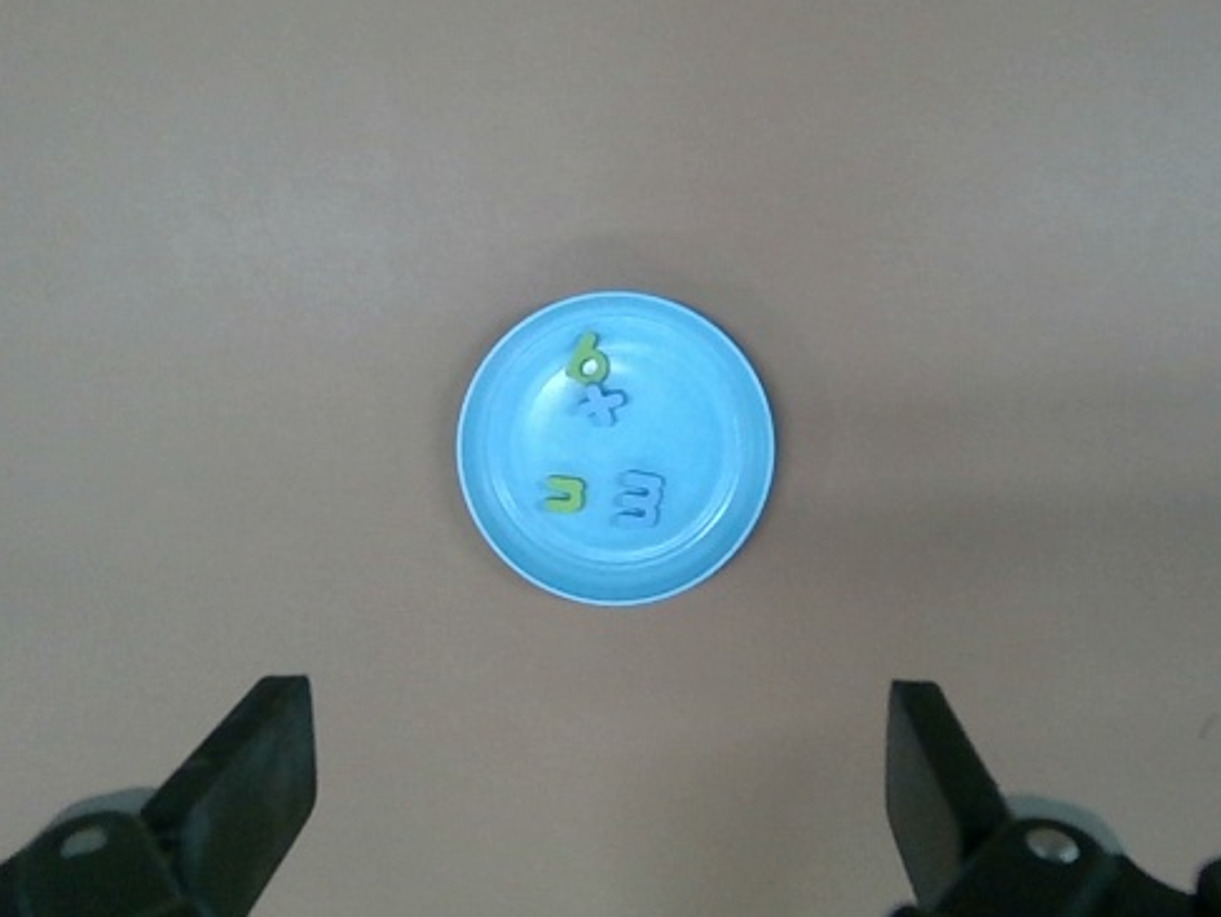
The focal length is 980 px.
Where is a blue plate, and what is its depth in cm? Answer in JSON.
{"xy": [616, 438], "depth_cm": 63.3}
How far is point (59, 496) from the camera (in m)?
0.633
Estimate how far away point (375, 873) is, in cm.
65.7
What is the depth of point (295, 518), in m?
0.637
